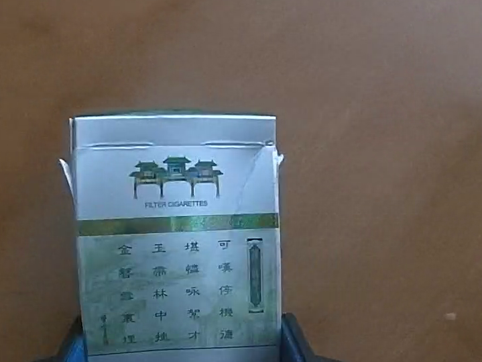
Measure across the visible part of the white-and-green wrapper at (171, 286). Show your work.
True span ≈ 5.4 cm
Edges: (79, 287), (279, 286)
Apparent span = √((279 - 79)² + (287 - 286)²) = 200 px
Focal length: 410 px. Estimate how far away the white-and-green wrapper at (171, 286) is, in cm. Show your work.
Depth = focal length × true span / apparent span = 410 × 5.4 / 200 = 11.1 cm
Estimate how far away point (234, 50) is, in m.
0.136
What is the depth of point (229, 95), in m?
0.136
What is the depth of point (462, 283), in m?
0.132
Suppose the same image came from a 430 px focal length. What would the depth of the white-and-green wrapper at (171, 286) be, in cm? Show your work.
Depth = focal length × true span / apparent span = 430 × 5.4 / 200 = 11.6 cm
